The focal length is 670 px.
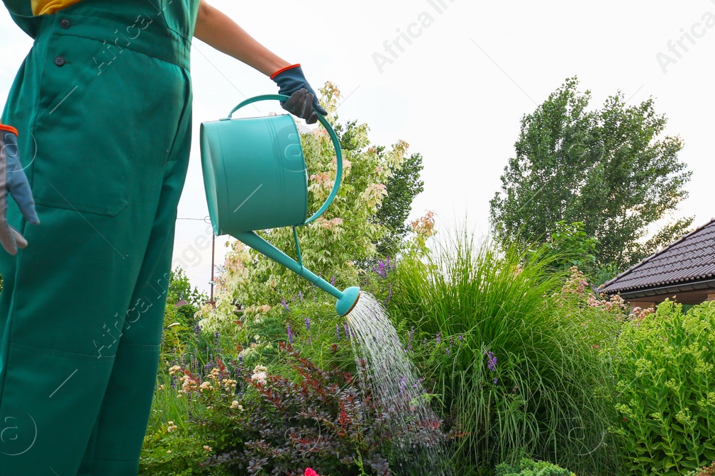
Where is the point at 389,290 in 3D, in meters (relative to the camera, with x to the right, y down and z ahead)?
(0.17, 0.27, 3.41)

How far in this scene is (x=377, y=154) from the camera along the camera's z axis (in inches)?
333

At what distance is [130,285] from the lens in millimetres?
1770

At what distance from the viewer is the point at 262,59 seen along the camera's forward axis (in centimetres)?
240

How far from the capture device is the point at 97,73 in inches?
68.1

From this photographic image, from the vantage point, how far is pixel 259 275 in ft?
24.8

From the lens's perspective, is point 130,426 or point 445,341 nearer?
point 130,426

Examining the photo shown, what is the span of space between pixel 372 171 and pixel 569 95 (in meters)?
18.8

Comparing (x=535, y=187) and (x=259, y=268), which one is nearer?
(x=259, y=268)

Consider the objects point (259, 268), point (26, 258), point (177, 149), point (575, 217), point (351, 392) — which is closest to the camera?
point (26, 258)

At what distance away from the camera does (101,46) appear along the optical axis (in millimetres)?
1747

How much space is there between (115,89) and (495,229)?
2.49 m

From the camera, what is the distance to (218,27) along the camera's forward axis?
2.29 meters

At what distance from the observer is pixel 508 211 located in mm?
24285

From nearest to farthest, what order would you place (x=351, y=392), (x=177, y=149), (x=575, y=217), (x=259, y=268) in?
(x=177, y=149)
(x=351, y=392)
(x=259, y=268)
(x=575, y=217)

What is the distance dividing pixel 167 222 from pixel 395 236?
16.6 ft

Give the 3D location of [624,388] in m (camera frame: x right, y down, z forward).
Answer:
(1.19, 0.67, 2.86)

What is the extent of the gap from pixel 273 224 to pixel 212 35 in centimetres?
69

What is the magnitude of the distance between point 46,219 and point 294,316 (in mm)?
2076

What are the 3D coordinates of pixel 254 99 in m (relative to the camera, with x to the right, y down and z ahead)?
(-0.32, -0.43, 2.22)

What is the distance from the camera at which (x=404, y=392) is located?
2750 mm

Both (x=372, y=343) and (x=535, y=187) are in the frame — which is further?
(x=535, y=187)

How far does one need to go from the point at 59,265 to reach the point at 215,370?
158 centimetres
